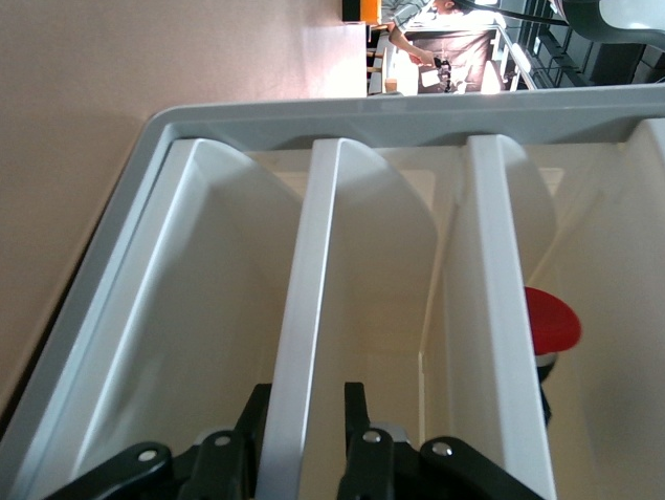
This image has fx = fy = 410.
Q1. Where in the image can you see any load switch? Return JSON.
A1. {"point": null}

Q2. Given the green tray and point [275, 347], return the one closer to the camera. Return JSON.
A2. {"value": null}

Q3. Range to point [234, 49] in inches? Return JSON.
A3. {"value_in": 11.3}

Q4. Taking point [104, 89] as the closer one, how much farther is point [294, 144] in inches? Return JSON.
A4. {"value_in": 1.1}

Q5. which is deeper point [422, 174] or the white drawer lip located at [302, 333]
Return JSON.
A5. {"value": "point [422, 174]"}

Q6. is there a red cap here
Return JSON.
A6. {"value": true}

